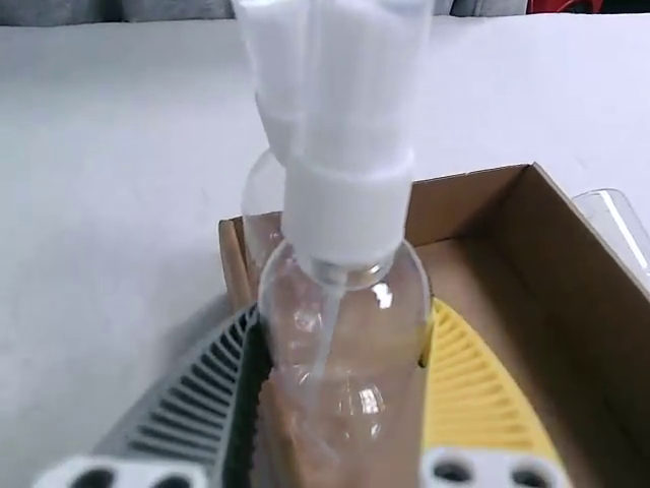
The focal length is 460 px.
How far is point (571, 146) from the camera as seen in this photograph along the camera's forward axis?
1.177ft

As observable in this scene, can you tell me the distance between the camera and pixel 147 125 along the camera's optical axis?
0.316 metres

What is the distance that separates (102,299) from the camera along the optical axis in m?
0.228

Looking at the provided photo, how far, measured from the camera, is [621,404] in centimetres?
21.5

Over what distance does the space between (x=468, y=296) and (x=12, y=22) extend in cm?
42.6

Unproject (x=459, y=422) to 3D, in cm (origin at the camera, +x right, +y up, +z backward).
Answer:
(2.6, -3.4, -8.9)

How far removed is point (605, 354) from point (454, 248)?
95 mm

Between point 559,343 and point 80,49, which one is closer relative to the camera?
point 559,343

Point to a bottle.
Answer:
[335, 386]

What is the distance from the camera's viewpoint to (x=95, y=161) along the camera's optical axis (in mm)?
290

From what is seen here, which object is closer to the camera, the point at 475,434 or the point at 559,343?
the point at 475,434

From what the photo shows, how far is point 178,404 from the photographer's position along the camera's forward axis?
8.9 centimetres

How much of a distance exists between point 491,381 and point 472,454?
0.022 metres

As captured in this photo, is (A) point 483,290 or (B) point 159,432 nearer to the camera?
(B) point 159,432

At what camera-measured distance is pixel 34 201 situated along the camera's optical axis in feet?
0.872

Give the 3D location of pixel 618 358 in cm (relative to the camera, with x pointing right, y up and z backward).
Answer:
(13.4, -5.3, -21.2)

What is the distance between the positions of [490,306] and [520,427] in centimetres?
17.7

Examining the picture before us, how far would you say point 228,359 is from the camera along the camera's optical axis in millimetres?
103
